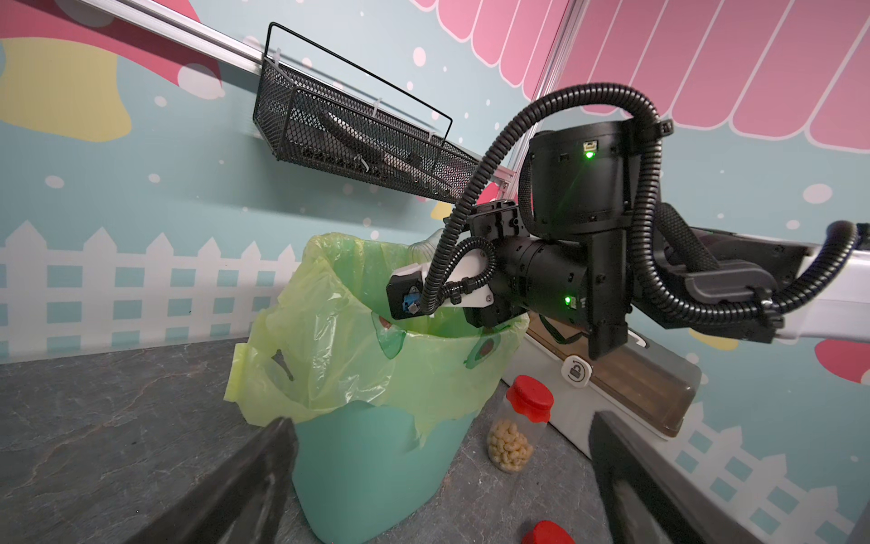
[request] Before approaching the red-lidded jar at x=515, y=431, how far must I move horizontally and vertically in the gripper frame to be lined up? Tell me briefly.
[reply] Go 11.8 centimetres to the right and 33.6 centimetres down.
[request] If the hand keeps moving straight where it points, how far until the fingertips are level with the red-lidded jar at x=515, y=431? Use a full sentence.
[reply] Moving straight along its axis, the tool tip reaches the level of the red-lidded jar at x=515, y=431 after 24.4 centimetres.
